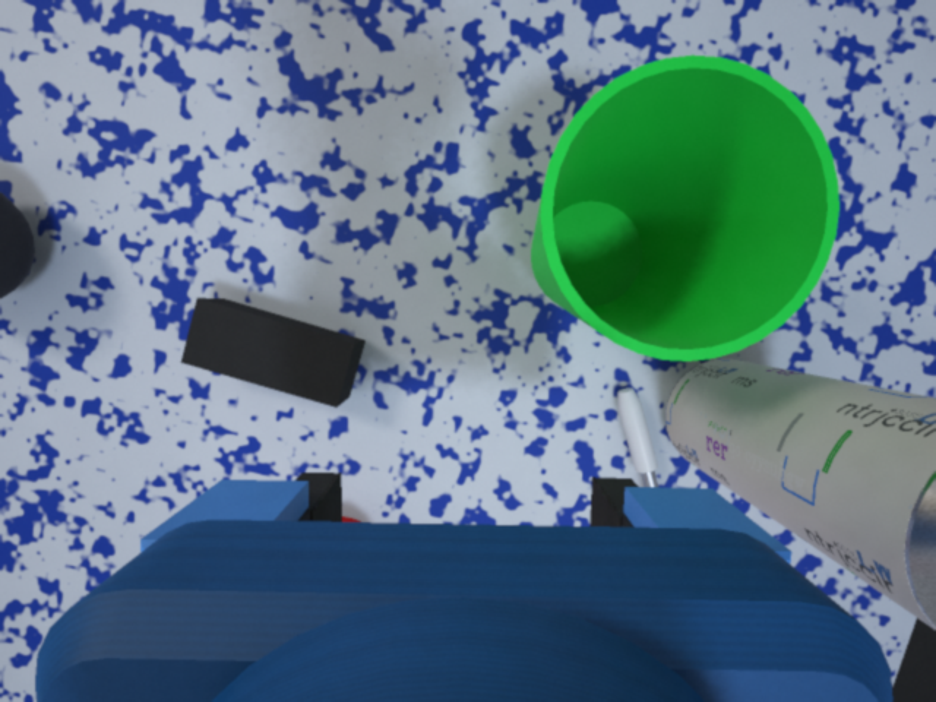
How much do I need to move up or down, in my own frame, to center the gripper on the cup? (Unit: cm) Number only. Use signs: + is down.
-9.2
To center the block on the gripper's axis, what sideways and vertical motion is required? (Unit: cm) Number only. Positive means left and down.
[8.1, -3.7]
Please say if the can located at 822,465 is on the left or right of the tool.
right
